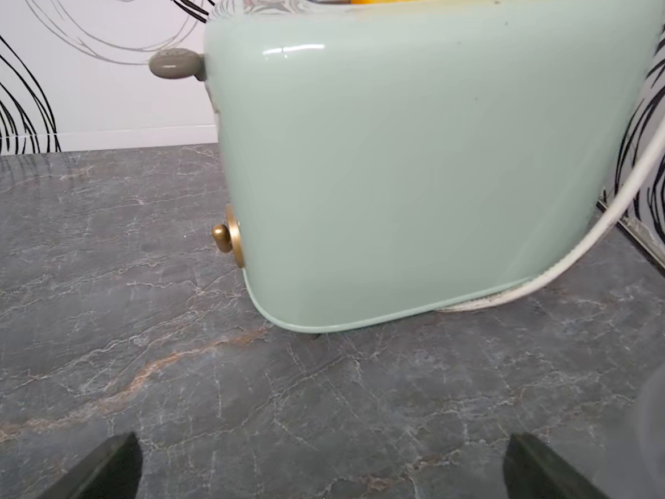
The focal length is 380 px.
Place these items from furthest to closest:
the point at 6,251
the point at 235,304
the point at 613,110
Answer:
the point at 6,251, the point at 235,304, the point at 613,110

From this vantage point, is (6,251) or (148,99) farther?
(148,99)

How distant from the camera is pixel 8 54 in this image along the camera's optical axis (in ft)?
1.409

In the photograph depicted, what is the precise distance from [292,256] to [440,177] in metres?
0.079

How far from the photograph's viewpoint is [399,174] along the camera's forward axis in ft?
0.555

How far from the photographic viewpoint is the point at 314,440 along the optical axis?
19.6 cm

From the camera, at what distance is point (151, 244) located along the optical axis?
0.315 metres

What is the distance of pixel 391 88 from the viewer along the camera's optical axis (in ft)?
0.487

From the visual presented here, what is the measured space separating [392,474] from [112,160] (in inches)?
16.47

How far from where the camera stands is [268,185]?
17.1 centimetres

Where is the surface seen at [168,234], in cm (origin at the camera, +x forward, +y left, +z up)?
(32.5, 14.1, 1.3)

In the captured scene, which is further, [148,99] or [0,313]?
[148,99]

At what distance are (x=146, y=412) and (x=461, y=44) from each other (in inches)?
8.99

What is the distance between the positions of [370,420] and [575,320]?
0.475 ft

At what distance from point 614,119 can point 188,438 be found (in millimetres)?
263

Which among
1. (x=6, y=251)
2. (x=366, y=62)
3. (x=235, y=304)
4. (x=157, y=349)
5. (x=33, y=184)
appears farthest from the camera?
(x=33, y=184)

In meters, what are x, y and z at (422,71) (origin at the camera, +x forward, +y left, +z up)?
(0.148, -0.035, 0.065)

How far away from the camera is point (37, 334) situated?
9.87 inches

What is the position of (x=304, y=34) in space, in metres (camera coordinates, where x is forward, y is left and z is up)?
(0.142, 0.011, 0.077)

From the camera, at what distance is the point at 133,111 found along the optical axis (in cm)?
47.1

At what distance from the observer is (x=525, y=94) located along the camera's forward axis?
164mm

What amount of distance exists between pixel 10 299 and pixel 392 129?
0.975 ft

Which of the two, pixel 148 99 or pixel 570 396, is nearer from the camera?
pixel 570 396
